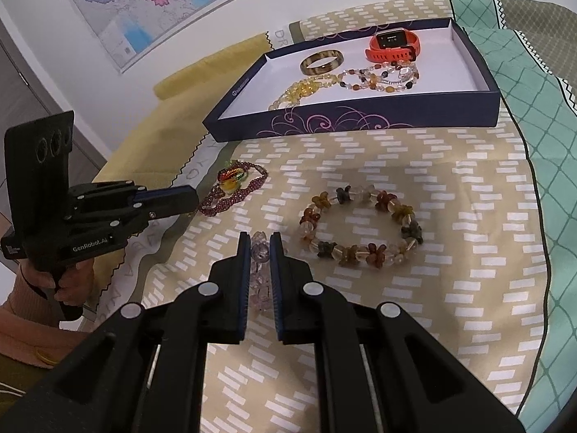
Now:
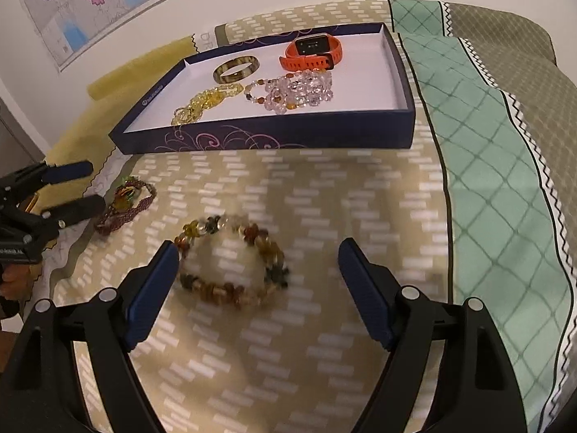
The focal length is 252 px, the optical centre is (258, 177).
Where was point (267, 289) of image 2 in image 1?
[407, 245]
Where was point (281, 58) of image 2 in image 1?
[367, 51]
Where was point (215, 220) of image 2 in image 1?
[346, 190]
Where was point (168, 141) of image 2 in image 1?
[275, 125]
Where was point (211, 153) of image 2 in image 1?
[319, 135]
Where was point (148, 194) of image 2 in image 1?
[259, 175]
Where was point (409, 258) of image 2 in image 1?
[511, 212]
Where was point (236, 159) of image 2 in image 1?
[348, 139]
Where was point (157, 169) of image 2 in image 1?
[262, 152]
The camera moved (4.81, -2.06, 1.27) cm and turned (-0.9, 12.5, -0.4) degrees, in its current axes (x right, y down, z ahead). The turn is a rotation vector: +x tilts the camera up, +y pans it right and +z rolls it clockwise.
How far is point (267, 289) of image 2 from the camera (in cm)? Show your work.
In image 1: (407, 245)
Lens distortion: too large to triangulate
Depth by eye ≈ 11.9 cm
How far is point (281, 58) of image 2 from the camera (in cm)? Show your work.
In image 1: (367, 51)
Lens distortion: too large to triangulate
Depth by eye ≈ 26.1 cm
